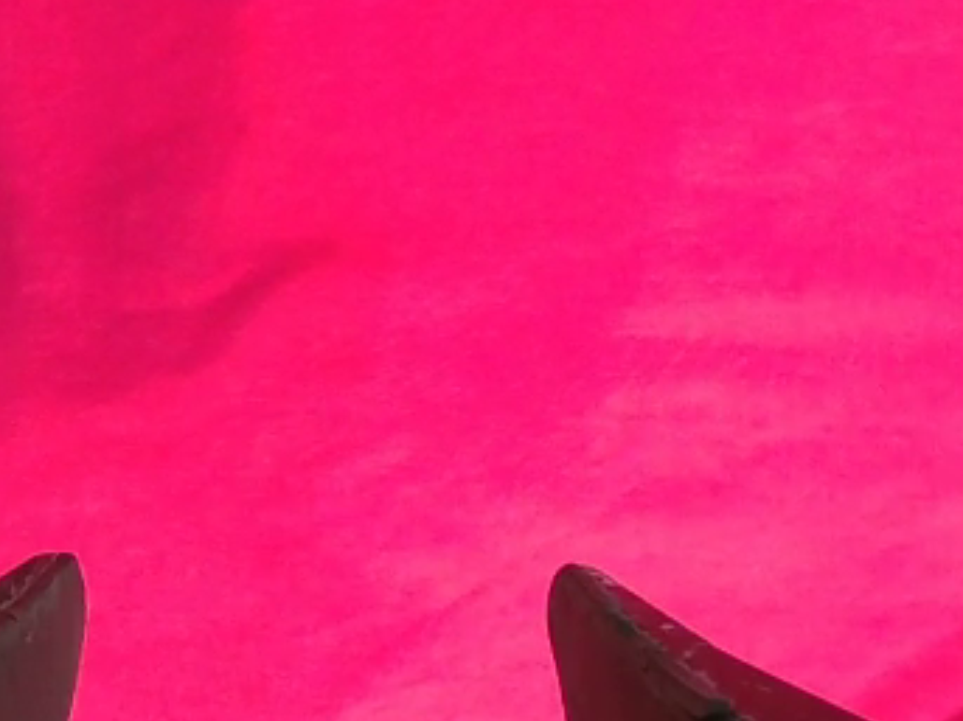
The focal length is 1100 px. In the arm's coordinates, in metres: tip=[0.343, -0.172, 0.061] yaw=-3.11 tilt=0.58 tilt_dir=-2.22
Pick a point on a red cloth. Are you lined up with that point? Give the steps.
Red cloth: pixel (335, 203)
Where the gripper would land: (217, 459)
Gap right in the image ≈ 0.021 m
Gap up in the image ≈ 0.042 m
Image right, in the arm's axes = (cos(yaw), sin(yaw)) = (cos(-3.11), sin(-3.11)) = (-1.000, -0.032)
Image up, in the arm's axes = (-sin(yaw), cos(yaw)) = (0.032, -1.000)
Move = gap right * image right + gap up * image up = 0.021 * (-1.000, -0.032) + 0.042 * (0.032, -1.000) = (-0.020, -0.043) m
Goal = tip + move = (0.343, -0.172) + (-0.020, -0.043) = (0.323, -0.215) m
Length of the move = sqrt((-0.020)^2 + (-0.043)^2) = 0.047 m
Lined up (within 0.02 m)? 0.047 >= 0.02, so no
